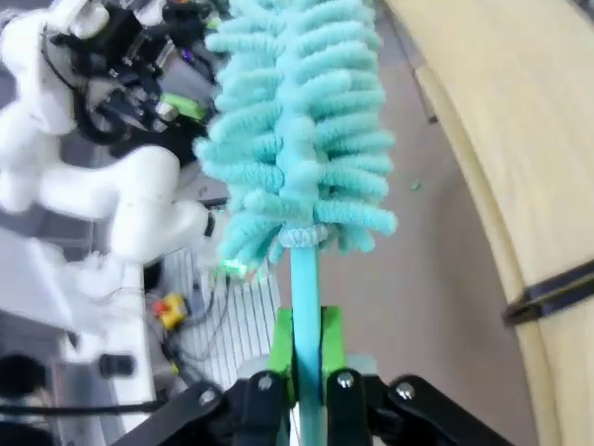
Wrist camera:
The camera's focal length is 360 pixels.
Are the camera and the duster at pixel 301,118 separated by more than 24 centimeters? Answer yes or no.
no
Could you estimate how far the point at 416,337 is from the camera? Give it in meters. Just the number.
0.569
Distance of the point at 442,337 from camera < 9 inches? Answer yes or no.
no
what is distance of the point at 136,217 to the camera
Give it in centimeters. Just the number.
67.0
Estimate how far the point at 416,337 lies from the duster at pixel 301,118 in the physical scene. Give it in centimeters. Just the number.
55.7
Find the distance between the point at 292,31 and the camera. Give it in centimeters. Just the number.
10.9
